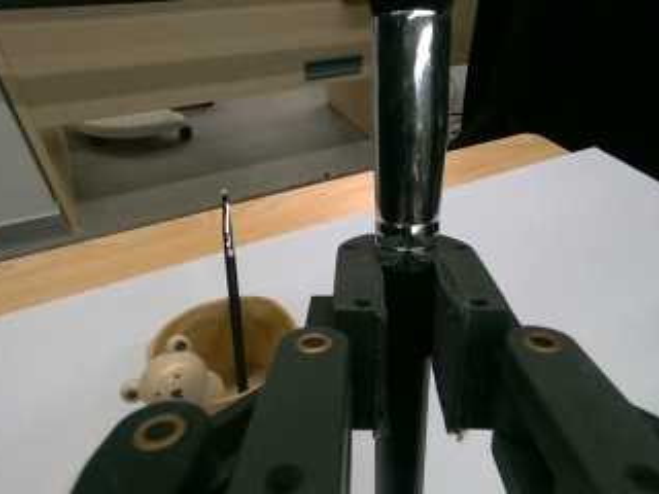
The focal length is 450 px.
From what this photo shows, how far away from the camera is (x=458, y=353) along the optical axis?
0.076 metres

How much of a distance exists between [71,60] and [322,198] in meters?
1.023

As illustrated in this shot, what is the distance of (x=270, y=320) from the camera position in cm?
26.0

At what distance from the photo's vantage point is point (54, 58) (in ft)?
3.802

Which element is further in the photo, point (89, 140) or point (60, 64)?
point (89, 140)

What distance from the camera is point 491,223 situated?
44.2cm

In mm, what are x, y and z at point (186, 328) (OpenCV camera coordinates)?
(-77, 44, 246)

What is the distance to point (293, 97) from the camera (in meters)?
2.212

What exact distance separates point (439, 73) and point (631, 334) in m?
0.346

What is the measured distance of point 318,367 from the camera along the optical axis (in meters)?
0.066

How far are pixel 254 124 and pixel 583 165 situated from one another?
1633mm

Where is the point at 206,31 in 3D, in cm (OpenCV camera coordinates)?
(-34.0, -60.0, 126.5)

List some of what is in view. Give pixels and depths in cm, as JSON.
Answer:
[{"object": "thin dark brush", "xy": [233, 289], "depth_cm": 25.3}]

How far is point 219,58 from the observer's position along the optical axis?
132.4cm

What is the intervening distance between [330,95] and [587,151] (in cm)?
170.1

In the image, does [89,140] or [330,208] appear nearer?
[330,208]

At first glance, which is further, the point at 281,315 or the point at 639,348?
the point at 639,348

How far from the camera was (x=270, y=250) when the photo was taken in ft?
1.341
